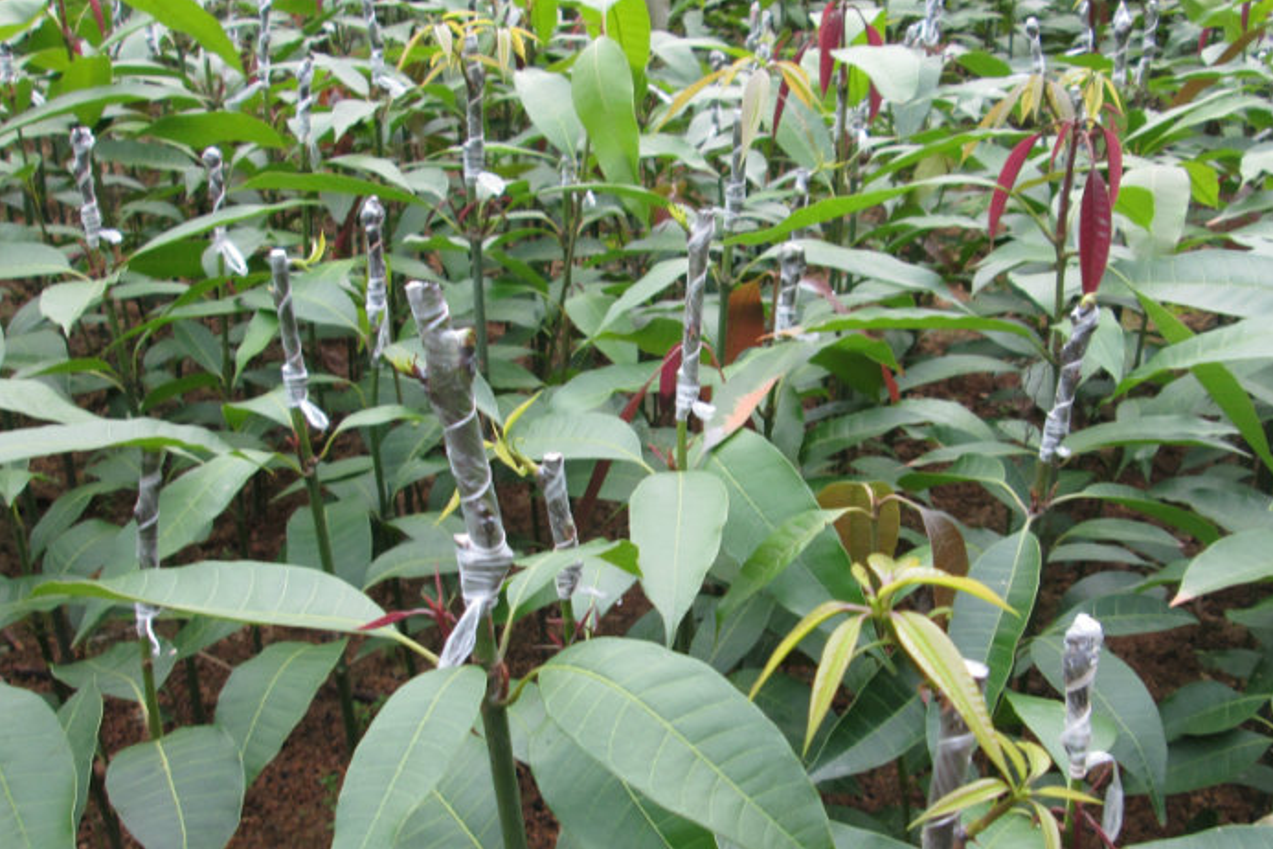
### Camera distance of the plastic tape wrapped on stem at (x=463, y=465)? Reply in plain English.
It's 487 mm away.

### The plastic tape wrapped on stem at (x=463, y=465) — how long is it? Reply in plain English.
close to 119 mm

